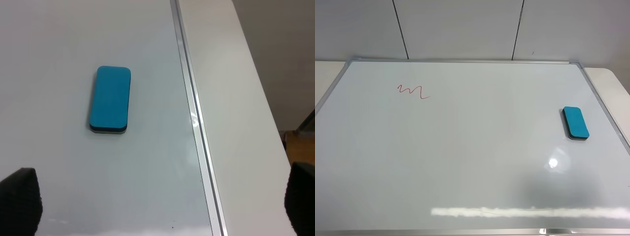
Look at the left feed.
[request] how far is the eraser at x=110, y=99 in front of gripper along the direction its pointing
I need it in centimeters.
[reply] 32.0 centimeters
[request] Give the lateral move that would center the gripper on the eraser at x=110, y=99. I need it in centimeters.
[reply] 6.4 centimeters left
